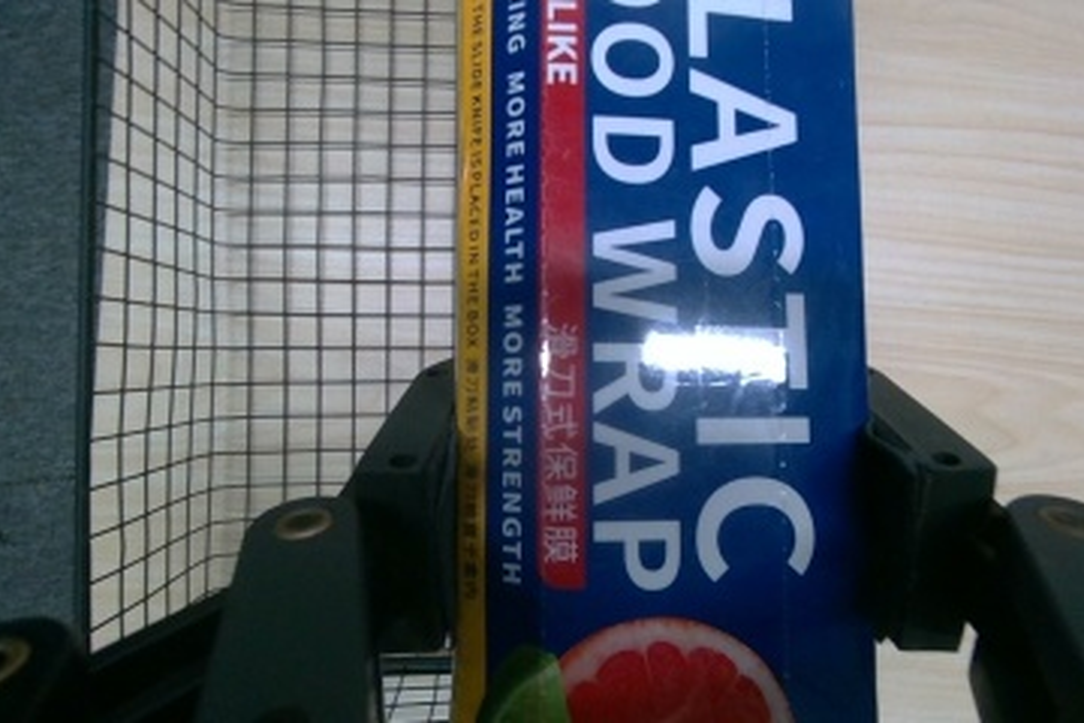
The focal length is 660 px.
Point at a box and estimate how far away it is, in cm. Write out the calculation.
Location: (663, 344)
Opposite edges: (459, 361), (862, 361)
Apparent span = 862 - 459 = 403 px
True span ≈ 4.8 cm
Distance from the camera = focal length · true span / apparent span = 660 · 4.8 / 403 = 7.9 cm
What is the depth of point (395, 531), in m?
0.07
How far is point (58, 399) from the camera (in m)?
0.96
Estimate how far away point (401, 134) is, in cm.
25.4
